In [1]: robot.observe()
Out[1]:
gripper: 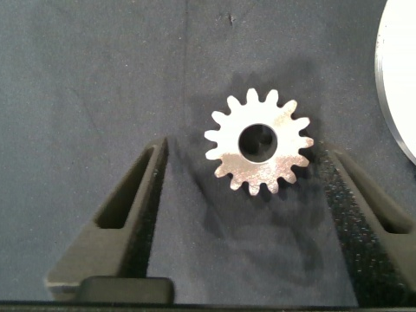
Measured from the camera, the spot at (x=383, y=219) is 0.083 m away.
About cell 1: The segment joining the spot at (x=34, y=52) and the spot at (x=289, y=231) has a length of 0.152 m.
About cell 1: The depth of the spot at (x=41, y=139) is 0.145 m.
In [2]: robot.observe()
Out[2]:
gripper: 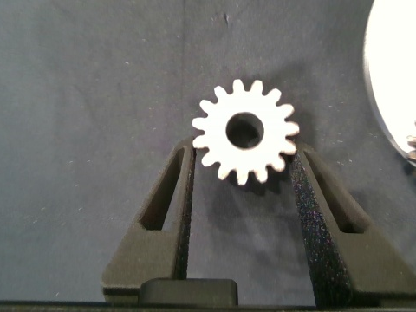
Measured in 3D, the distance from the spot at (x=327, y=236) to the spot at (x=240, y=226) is 0.075 m.
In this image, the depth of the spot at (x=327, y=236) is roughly 0.077 m.
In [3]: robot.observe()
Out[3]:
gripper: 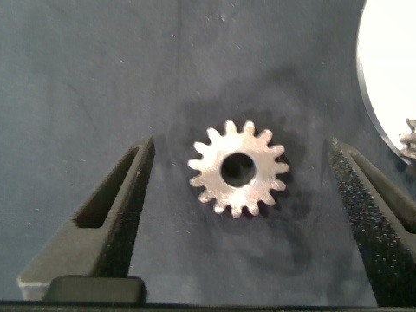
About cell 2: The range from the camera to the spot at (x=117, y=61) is 0.139 m.
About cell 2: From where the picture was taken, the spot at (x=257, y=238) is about 0.148 m away.
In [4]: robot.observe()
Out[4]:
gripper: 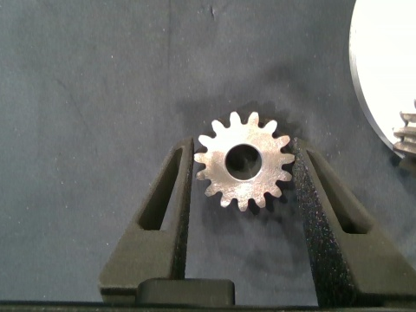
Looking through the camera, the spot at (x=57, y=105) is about 0.142 m away.
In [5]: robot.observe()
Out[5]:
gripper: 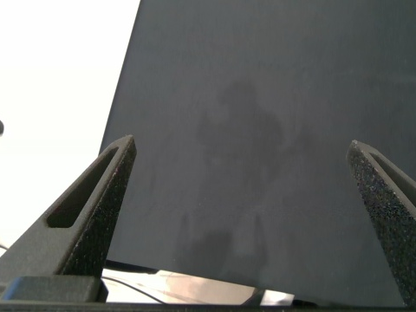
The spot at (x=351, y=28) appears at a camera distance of 0.460 m.
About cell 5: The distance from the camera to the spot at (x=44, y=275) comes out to 0.062 m.
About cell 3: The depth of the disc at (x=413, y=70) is 0.121 m.
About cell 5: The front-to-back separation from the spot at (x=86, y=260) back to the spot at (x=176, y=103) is 0.379 m.
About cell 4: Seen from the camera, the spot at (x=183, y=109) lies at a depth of 0.138 m.
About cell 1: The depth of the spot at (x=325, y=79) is 0.124 m.
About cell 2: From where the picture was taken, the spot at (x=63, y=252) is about 0.162 m away.
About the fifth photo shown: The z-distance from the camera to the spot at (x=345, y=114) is 0.432 m.
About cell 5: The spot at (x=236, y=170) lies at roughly 0.429 m from the camera.
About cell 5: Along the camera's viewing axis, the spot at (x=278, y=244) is 0.403 m out.
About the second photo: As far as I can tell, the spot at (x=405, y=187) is 0.136 m from the camera.
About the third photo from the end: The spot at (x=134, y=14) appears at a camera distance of 0.134 m.
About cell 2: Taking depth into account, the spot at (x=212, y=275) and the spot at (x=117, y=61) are 0.124 m apart.
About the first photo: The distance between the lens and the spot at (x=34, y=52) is 0.137 m.
